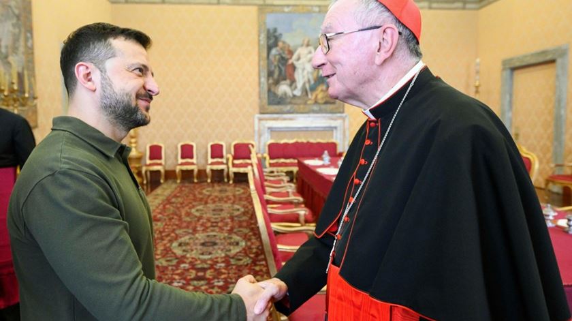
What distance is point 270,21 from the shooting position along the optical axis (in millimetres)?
10555

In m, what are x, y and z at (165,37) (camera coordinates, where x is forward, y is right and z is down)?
(10.48, -3.16, -3.24)

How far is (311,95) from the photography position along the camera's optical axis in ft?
35.8

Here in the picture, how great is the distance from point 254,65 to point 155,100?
276cm

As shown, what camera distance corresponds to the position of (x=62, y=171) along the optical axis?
986mm

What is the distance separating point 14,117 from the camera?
2.60 m

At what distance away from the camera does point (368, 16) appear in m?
1.22

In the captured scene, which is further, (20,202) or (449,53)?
(449,53)

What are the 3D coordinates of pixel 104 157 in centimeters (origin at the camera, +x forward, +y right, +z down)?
(122, -55, -1)

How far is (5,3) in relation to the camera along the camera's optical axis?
19.4 feet

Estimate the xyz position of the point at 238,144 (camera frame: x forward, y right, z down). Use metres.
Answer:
(10.40, -1.23, -0.43)

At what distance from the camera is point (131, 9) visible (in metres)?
10.3

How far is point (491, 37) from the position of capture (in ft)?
34.3

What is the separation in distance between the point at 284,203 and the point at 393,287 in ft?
13.8

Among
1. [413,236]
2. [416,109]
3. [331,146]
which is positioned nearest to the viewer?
[413,236]

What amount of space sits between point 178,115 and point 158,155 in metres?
1.23

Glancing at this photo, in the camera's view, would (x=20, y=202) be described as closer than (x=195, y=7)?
Yes

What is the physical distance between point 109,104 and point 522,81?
10346 millimetres

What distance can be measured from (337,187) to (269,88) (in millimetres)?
9450

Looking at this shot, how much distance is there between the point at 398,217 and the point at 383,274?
16 centimetres

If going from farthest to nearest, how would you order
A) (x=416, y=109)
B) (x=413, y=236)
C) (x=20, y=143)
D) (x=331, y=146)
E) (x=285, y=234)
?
1. (x=331, y=146)
2. (x=285, y=234)
3. (x=20, y=143)
4. (x=416, y=109)
5. (x=413, y=236)

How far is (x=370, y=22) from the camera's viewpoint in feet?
4.01

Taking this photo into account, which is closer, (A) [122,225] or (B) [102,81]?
(A) [122,225]
